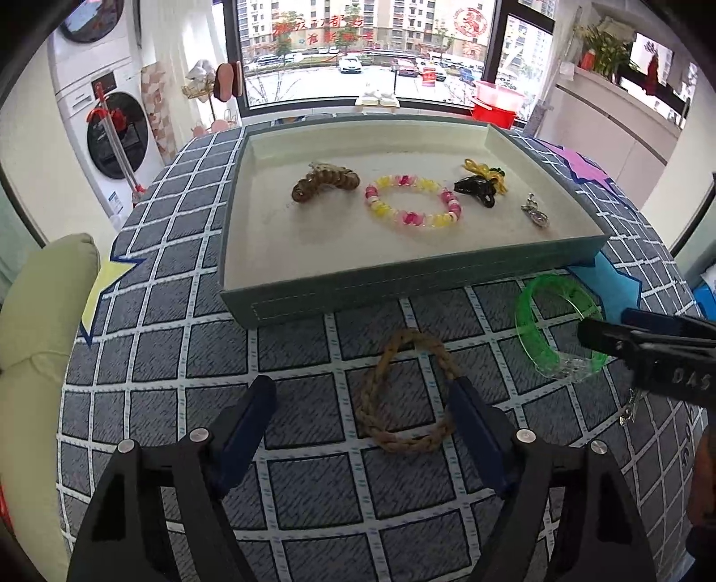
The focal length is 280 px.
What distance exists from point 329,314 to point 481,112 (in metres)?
1.924

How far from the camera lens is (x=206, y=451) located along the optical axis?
0.204 ft

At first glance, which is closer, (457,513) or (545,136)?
(457,513)

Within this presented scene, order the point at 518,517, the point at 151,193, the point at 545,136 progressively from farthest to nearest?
1. the point at 545,136
2. the point at 151,193
3. the point at 518,517

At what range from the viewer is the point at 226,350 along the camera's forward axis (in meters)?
0.134

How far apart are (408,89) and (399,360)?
205.5cm

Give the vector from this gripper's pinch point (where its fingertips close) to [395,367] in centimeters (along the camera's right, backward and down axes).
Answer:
(1.7, -0.2, -0.5)

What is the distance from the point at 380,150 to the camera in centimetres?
25.1

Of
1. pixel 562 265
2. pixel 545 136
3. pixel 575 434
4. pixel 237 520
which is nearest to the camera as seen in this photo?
pixel 237 520

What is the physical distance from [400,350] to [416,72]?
2.056 metres

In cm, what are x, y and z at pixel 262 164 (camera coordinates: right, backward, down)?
(-9.8, -23.5, -14.0)

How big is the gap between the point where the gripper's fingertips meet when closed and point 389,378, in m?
0.014

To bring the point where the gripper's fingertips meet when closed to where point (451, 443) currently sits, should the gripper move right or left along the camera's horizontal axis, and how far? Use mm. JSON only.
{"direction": "right", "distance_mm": 42}

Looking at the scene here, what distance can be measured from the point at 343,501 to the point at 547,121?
237.1 cm

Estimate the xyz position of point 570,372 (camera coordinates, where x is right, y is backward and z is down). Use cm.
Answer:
(11.9, -12.0, 3.7)

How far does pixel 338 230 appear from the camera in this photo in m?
0.180

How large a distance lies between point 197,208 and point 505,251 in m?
0.240

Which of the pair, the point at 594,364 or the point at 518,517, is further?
the point at 594,364

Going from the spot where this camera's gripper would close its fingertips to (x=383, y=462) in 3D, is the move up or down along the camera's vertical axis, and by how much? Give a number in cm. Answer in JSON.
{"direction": "down", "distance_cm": 3.4}

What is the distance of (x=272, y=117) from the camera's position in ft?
4.946

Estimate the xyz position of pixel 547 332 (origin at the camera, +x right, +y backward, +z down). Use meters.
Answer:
(0.116, -0.144, 0.017)

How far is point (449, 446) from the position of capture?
4.37 inches

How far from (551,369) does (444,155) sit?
23.7 cm

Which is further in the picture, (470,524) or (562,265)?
(562,265)

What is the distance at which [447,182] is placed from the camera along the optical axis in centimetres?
22.3

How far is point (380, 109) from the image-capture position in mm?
1427

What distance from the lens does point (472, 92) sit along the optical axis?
56.78 inches
